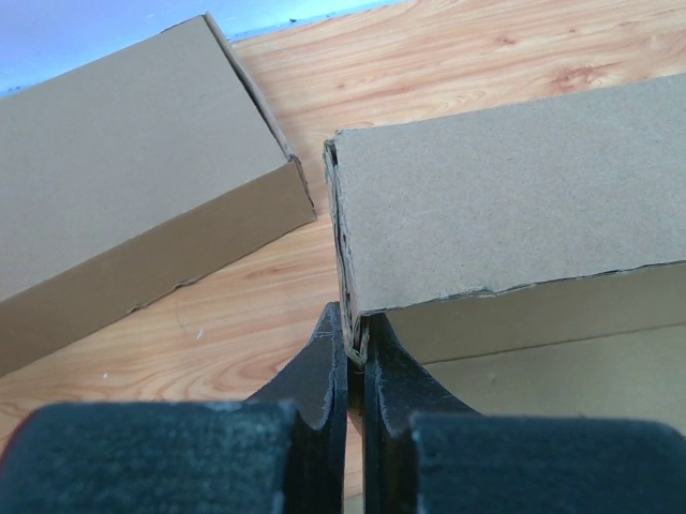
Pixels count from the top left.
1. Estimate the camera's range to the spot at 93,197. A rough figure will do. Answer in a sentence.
I'd estimate 292 mm.
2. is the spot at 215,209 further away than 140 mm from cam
yes
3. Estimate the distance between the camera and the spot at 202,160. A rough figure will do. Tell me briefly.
About 293 mm.
